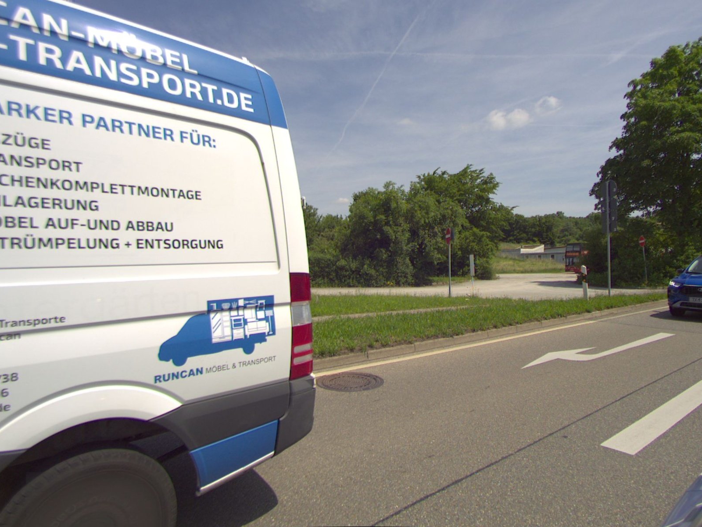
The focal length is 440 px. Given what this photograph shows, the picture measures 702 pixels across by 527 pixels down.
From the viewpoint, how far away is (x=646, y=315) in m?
10.9

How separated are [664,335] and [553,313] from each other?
2253 millimetres

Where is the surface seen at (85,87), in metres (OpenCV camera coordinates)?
(-1.16, -0.74, 1.93)

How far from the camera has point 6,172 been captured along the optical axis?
1.72 m

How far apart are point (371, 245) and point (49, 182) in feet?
80.1

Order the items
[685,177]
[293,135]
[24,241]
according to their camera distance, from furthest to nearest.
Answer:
[685,177]
[293,135]
[24,241]

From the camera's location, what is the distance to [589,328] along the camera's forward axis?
9.13 meters

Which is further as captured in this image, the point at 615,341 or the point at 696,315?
the point at 696,315

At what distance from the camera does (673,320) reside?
33.5 feet

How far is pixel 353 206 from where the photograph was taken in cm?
2666

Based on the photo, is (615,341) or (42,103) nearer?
(42,103)

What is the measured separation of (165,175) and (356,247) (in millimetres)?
24212

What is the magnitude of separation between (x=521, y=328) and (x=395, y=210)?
1691 cm

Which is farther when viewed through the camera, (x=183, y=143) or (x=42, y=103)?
(x=183, y=143)

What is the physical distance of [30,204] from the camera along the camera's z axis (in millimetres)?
1755

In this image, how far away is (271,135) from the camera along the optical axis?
8.26ft

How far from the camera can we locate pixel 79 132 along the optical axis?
74.8 inches

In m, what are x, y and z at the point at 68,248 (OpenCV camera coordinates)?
(-1.16, -0.06, 1.83)

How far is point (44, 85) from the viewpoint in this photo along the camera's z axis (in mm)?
1837

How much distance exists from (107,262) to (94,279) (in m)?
0.09

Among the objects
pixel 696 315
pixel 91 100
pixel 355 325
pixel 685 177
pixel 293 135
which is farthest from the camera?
pixel 685 177

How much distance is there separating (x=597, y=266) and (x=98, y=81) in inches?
1387

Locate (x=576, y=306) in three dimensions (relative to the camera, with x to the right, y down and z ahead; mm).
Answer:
(5744, 1060, 10933)
